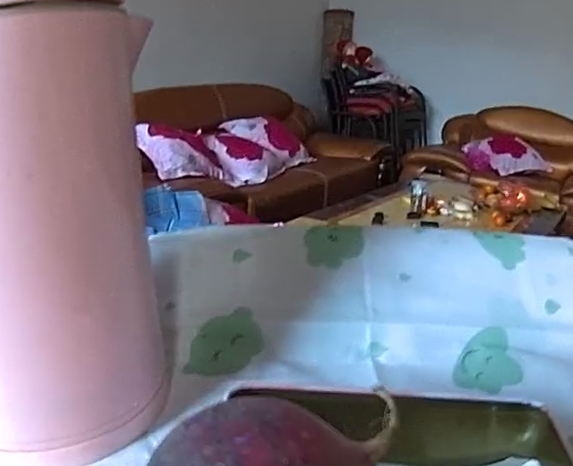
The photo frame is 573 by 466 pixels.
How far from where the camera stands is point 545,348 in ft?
1.153

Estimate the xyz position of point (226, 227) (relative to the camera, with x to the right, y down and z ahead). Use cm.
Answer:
(-4.5, -0.4, 41.5)

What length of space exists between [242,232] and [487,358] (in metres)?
0.197

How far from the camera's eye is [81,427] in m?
0.238

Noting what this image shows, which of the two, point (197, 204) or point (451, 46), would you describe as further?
point (451, 46)

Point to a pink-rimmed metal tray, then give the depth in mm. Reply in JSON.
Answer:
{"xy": [497, 423], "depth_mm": 227}

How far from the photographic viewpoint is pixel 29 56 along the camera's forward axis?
197mm

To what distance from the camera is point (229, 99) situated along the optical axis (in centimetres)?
325.8

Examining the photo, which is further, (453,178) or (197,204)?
(453,178)

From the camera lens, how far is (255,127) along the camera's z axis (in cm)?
307.7

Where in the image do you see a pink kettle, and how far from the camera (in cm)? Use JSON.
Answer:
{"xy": [16, 216], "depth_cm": 21.1}

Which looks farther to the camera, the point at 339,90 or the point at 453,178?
the point at 339,90

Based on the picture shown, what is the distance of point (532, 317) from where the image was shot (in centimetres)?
37.1

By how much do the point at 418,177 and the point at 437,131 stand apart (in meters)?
1.192

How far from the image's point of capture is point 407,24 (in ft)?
13.937

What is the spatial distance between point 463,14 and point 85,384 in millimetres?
4467

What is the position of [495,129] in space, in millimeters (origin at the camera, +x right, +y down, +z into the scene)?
(1488, -793, 3696)

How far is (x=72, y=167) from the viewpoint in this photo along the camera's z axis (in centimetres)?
22.3

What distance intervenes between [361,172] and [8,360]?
10.140 ft
